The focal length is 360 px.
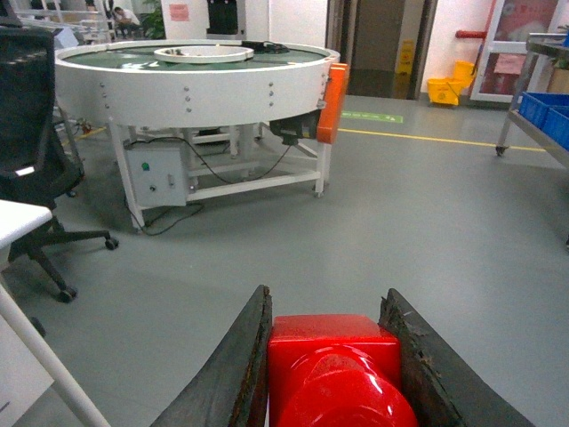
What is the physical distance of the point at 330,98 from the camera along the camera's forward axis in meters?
1.952

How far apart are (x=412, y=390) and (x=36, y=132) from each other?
5.410ft

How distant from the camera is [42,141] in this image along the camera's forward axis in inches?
53.23

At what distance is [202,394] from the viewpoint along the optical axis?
6.4 cm

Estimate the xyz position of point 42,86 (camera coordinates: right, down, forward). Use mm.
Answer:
(-896, -491, 1295)

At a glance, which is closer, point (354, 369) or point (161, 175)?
point (354, 369)

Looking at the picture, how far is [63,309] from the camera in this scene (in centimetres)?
147.8

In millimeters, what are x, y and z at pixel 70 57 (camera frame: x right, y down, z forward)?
(-1216, -917, 1985)

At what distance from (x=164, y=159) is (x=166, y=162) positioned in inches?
0.70

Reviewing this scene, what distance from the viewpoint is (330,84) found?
1948 mm

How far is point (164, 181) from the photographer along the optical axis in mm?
1803

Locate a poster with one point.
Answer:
(508, 62)

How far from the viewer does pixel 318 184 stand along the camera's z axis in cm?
232.6

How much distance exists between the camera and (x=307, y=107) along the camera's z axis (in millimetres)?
1862

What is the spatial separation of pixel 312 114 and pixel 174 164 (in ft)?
2.612

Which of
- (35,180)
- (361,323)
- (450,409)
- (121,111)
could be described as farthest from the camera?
(121,111)

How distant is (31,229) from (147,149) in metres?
1.150
